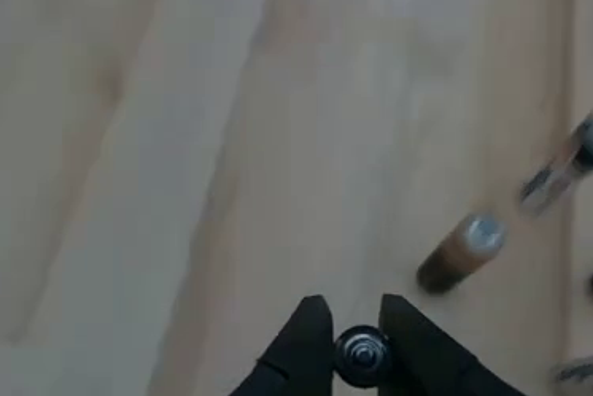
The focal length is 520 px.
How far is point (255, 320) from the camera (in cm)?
17.9
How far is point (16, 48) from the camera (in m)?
0.217
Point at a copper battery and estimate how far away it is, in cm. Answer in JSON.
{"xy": [469, 248], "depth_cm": 14.2}
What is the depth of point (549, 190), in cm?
18.2
